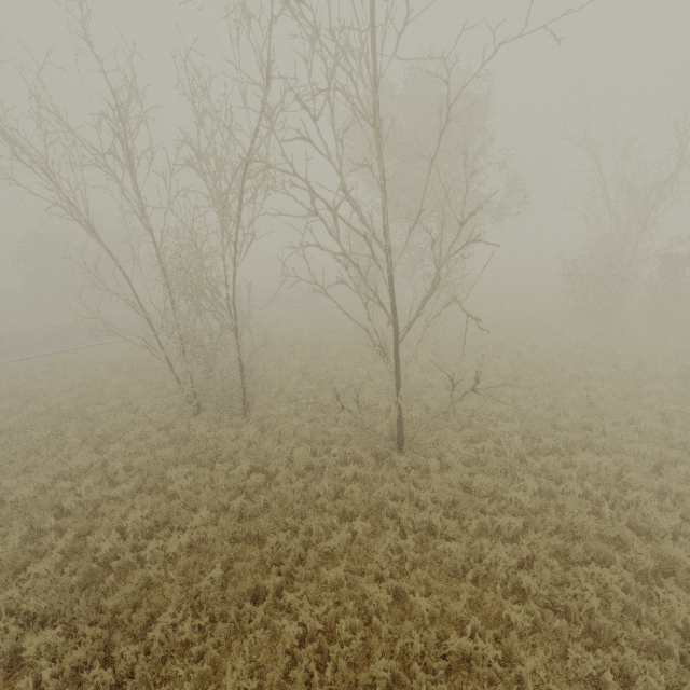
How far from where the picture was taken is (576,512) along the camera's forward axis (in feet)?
25.4

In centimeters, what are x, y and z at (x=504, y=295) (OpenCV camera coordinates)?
(1152, -355, 2500)

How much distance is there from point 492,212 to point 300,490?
689 inches

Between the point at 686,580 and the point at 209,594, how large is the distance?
29.9 ft

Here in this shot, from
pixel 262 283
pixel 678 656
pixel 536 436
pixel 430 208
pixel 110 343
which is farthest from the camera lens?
pixel 262 283

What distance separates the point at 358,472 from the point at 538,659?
16.9ft

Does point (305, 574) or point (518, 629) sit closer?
point (518, 629)

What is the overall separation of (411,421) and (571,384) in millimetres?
6531

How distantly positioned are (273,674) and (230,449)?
613 cm

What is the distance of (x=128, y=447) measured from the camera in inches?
437

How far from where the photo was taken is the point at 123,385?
15.3 meters

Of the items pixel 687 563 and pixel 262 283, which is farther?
pixel 262 283

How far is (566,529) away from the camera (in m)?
7.72

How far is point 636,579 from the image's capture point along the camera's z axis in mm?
6723

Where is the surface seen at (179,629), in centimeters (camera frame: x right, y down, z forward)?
(-284, 488, 592)

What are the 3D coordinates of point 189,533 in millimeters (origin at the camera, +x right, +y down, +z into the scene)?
(-3641, 4397, 8062)

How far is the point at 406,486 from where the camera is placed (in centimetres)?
910

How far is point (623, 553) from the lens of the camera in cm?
679

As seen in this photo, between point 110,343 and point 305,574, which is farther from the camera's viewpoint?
point 110,343

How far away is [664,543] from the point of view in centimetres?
701

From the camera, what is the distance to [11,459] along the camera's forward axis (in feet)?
36.3

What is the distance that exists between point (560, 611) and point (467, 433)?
502cm

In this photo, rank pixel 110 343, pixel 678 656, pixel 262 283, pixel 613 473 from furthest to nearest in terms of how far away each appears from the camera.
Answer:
pixel 262 283, pixel 110 343, pixel 613 473, pixel 678 656
